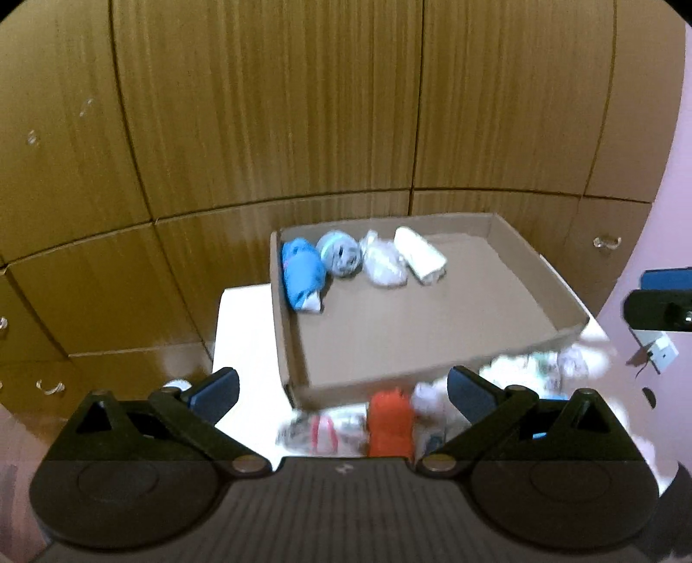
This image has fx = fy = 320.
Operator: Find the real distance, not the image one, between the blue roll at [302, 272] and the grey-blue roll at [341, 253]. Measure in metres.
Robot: 0.053 metres
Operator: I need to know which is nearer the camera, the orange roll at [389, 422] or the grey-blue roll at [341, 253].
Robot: the orange roll
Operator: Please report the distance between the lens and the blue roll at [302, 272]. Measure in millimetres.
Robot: 334 millimetres
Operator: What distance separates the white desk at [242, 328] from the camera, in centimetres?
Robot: 31.8 centimetres
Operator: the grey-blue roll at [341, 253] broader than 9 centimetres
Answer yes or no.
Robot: no
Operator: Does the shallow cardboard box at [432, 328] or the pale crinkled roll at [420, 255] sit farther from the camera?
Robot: the pale crinkled roll
